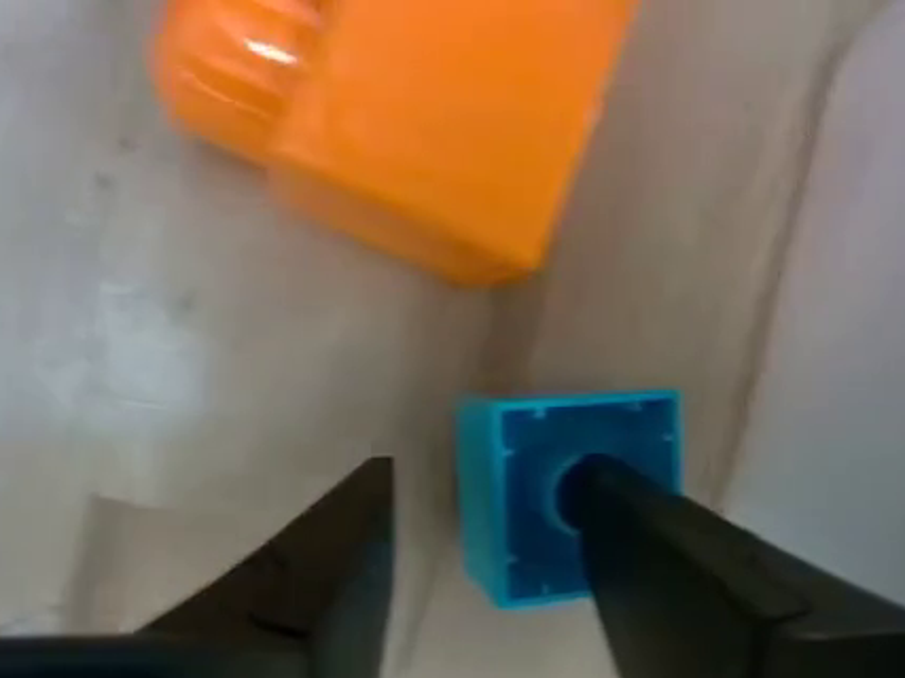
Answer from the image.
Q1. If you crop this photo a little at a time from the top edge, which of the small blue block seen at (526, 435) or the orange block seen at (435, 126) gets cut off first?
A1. The orange block.

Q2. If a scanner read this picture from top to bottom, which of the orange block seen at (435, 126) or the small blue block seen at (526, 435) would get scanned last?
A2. The small blue block.

